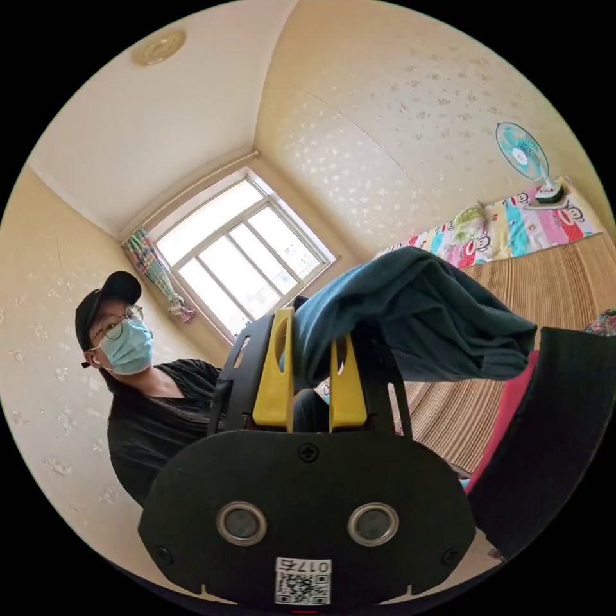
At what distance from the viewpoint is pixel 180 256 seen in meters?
2.03

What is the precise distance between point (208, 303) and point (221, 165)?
2.00 metres

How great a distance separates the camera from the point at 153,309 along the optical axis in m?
1.49

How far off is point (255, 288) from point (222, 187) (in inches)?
65.31

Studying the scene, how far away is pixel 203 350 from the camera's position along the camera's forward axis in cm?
185.6

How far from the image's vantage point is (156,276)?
1.63m

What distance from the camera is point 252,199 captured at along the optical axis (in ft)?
7.48

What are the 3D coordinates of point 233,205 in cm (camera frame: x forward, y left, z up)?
(222.0, 110.7, 163.0)

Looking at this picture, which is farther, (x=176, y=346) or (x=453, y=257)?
(x=176, y=346)

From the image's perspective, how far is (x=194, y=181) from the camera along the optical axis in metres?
1.77

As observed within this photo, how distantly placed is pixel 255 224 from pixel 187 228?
1.03 metres

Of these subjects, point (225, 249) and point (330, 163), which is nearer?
point (330, 163)

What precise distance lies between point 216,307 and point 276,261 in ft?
3.23

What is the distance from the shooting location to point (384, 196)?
1422 mm

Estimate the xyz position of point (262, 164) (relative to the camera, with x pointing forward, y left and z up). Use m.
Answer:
(2.048, 0.693, 2.234)

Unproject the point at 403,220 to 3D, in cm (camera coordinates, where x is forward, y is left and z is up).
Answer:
(146.6, -93.1, 92.9)

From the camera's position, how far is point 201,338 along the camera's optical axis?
1.88 m

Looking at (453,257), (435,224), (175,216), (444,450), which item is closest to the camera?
(444,450)

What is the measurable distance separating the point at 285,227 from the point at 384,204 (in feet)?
4.67

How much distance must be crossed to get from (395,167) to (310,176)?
3.692 feet

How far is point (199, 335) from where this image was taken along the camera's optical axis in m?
1.87

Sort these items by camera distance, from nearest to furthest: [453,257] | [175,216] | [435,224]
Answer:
[453,257] → [435,224] → [175,216]

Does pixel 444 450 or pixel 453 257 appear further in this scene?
pixel 453 257
